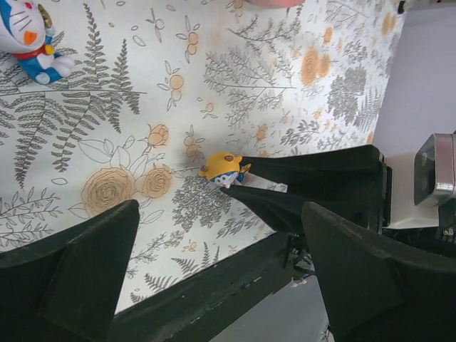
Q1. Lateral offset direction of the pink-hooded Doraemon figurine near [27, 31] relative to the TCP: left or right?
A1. left

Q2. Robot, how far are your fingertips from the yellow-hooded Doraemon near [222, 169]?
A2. ~7.7cm

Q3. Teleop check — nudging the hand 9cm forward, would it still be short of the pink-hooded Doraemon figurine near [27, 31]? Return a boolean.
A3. false

